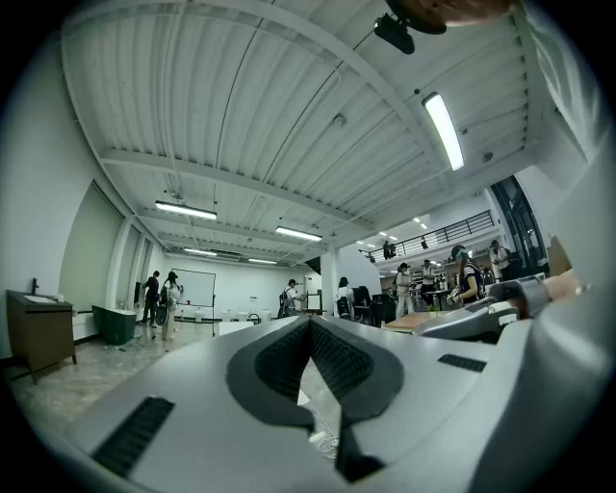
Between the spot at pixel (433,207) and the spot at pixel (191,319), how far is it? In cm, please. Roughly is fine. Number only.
932
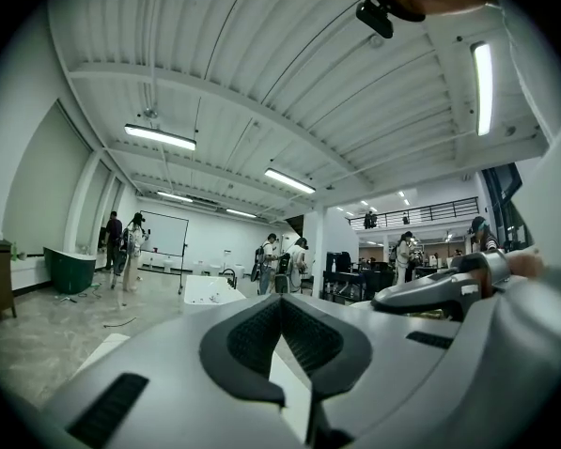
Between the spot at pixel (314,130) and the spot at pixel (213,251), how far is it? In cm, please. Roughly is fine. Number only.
538
